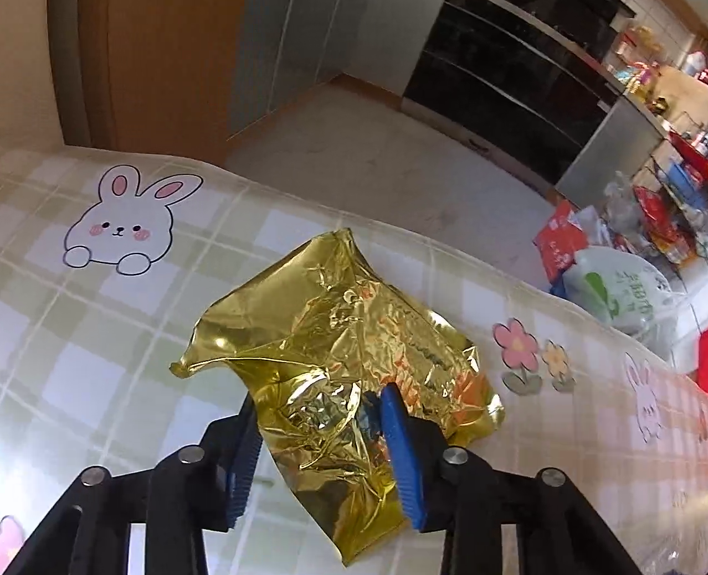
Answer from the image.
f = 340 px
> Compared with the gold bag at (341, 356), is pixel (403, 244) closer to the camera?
Nope
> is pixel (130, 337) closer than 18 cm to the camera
Yep
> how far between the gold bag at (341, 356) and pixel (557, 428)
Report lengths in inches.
~6.8 in
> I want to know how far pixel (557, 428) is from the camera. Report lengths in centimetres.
Maybe 18.7 cm.
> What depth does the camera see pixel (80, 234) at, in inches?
About 6.2 in.
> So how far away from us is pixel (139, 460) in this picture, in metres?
About 0.109 m.
